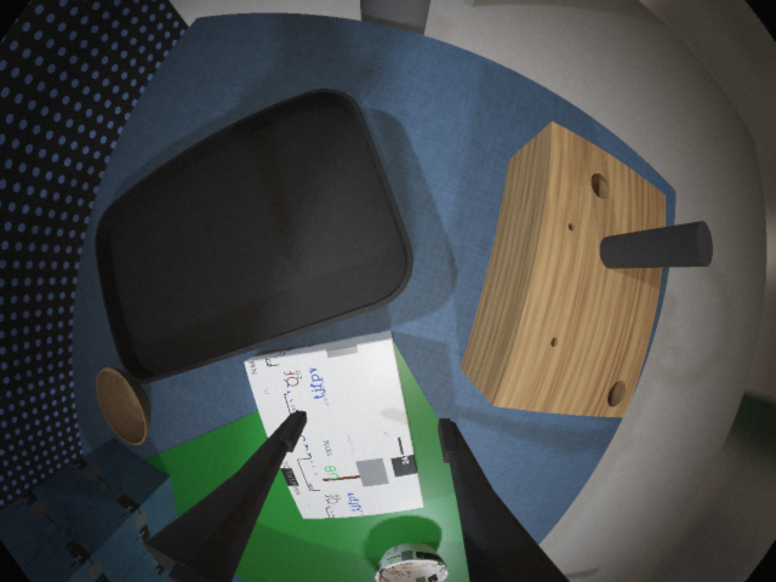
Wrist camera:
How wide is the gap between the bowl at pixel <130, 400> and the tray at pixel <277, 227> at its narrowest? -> 0.2 inches
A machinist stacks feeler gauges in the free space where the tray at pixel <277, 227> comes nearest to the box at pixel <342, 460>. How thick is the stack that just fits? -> 0.2 inches
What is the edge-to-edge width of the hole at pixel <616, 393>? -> 0.8 inches
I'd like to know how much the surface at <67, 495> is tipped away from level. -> 90°
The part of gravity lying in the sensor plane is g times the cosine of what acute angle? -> 87°
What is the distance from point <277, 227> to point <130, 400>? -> 9.7 inches
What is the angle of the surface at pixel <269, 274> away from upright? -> 90°
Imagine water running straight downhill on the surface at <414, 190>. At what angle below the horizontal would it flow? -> 0°
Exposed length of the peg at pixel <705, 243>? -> 2.7 inches
